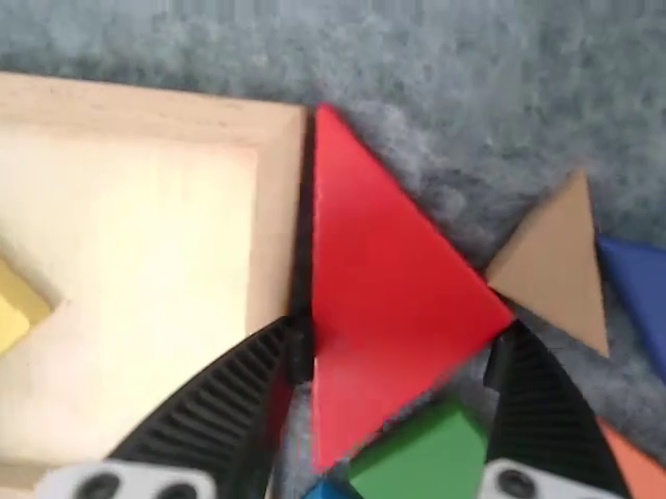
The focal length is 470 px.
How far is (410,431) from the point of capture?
12.7cm

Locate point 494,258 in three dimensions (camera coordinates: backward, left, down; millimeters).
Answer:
(-115, -37, 2)

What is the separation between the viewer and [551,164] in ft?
0.358

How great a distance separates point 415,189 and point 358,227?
0.056ft

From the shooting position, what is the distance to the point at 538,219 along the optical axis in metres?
0.106

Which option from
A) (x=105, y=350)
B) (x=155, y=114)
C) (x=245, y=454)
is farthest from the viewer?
(x=105, y=350)

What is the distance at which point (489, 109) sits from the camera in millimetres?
107

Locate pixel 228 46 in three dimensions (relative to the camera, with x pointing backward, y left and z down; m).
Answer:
(-0.107, 0.026, -0.046)

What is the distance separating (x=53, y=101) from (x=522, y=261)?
0.112 meters

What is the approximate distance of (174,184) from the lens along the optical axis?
0.117 metres

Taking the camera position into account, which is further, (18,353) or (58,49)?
(18,353)

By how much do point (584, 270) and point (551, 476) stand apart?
50mm

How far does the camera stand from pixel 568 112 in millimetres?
106

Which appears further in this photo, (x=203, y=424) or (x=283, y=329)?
(x=283, y=329)

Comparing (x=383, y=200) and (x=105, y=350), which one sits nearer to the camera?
(x=383, y=200)

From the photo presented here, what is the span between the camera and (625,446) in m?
0.120

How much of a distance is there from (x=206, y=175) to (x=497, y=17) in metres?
0.076

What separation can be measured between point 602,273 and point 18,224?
0.493ft

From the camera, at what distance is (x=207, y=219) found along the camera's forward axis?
0.119 meters

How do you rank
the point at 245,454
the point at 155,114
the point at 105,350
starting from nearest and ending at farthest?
1. the point at 245,454
2. the point at 155,114
3. the point at 105,350

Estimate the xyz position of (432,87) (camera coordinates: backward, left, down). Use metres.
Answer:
(-0.106, -0.020, -0.037)

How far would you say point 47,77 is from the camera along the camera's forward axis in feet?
0.341

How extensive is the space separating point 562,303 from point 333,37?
0.079 meters
